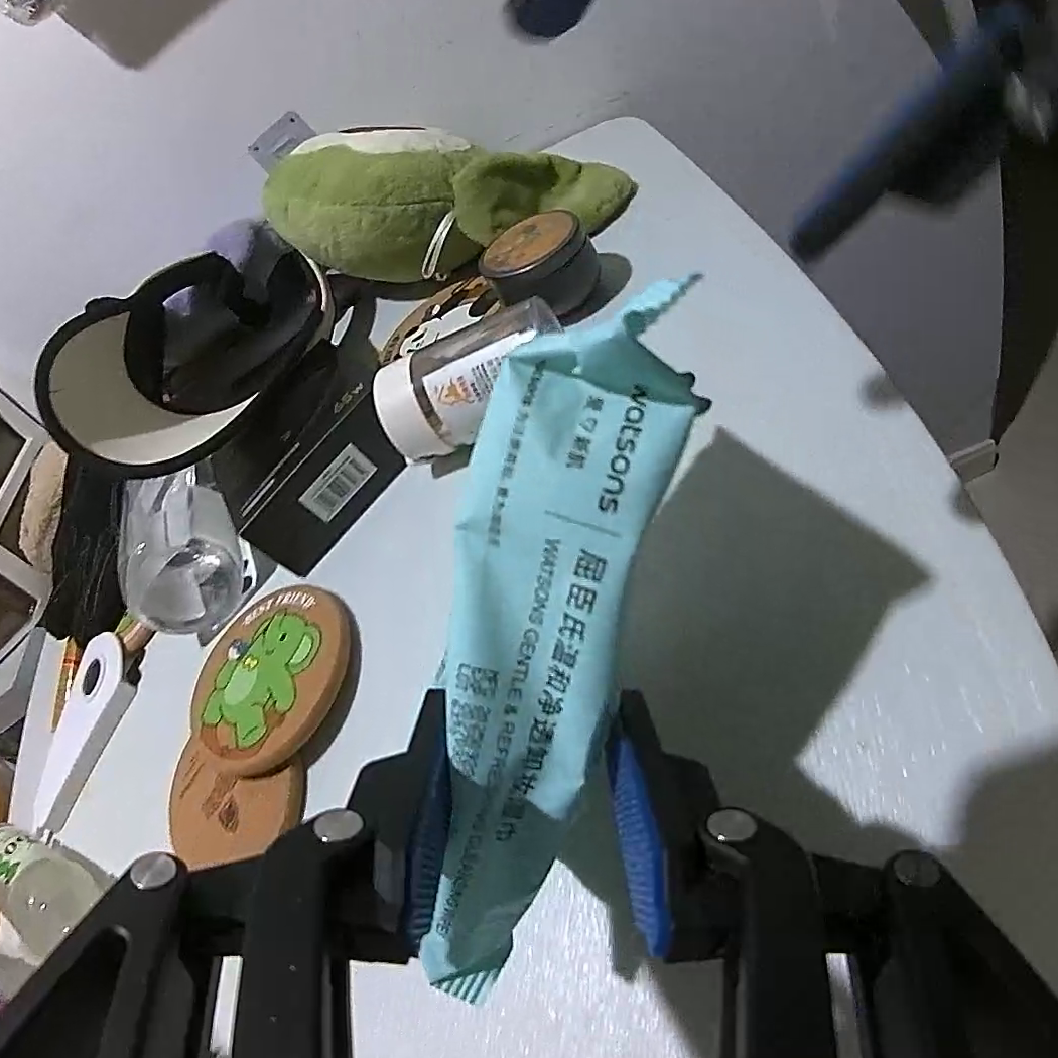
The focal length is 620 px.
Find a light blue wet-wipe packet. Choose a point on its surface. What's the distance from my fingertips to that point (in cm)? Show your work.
Where the fingertips would meet: pixel (528, 712), depth ≈ 13.1 cm
Light blue wet-wipe packet: pixel (563, 569), depth ≈ 8.9 cm
Forward = object depth - fingertip depth = 8.9 - 13.1 = -4.2 cm
Right of the fingertips ≈ 0.5 cm
Down from the fingertips ≈ -3.2 cm
Distance = sqrt(forward^2 + right^2 + down^2) = sqrt((-4.2)^2 + 0.5^2 + (-3.2)^2) = 5.3 cm
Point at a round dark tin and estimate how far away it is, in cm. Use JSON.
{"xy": [537, 256], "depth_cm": 24.8}
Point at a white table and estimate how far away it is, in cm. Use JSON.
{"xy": [885, 647], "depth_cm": 14.2}
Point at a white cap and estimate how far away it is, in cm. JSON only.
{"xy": [404, 411], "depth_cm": 24.2}
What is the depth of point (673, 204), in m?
0.301
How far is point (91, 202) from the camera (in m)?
0.396
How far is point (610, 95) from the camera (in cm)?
39.7
